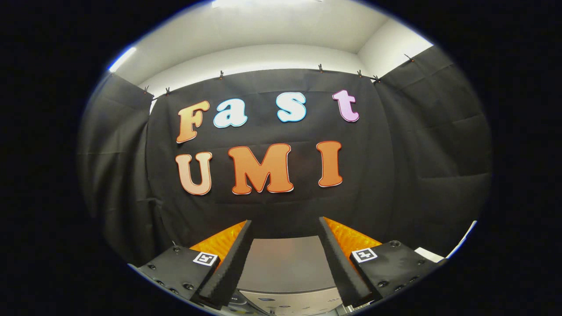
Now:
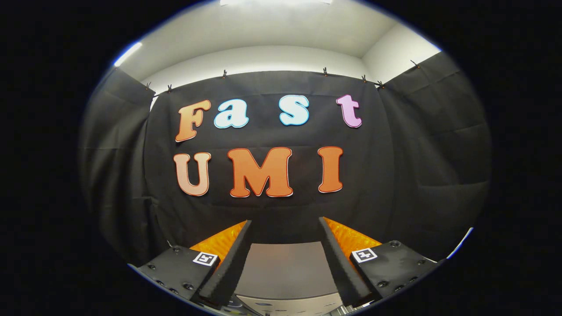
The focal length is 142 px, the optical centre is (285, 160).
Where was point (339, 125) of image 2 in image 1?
[337, 120]
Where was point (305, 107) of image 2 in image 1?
[302, 103]
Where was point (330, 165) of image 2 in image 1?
[329, 160]
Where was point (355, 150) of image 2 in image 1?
[353, 144]
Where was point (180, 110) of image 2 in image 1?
[179, 112]
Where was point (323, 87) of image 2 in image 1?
[319, 83]
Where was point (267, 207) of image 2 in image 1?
[268, 203]
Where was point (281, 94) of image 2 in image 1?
[278, 91]
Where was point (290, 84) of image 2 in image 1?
[286, 82]
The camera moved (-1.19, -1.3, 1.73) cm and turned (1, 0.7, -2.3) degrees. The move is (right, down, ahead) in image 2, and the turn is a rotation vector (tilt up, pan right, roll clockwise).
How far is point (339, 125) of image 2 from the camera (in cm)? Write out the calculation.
Match in image 1: (337, 120)
Lens distortion: too large to triangulate
Estimated depth ~ 86.5 cm
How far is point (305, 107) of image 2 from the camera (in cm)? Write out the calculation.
Match in image 1: (302, 103)
Lens distortion: too large to triangulate
Estimated depth ~ 86.6 cm
